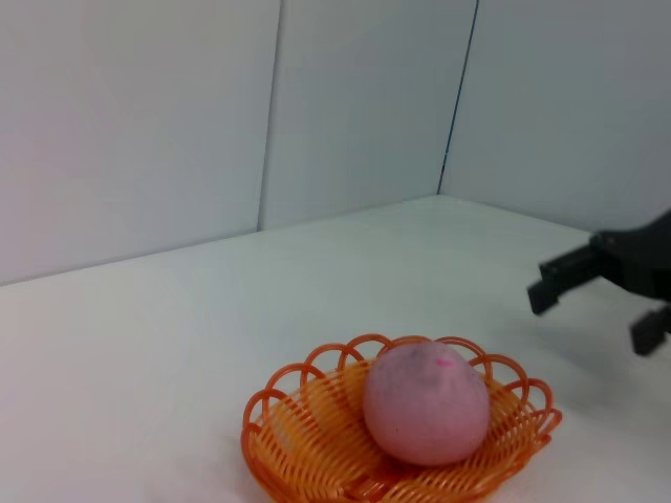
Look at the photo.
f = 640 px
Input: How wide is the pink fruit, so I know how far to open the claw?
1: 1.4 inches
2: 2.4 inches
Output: 2
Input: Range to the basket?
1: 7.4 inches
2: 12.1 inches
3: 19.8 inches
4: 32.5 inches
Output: 2
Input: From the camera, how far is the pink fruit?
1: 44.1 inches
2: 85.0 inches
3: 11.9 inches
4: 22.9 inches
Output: 3
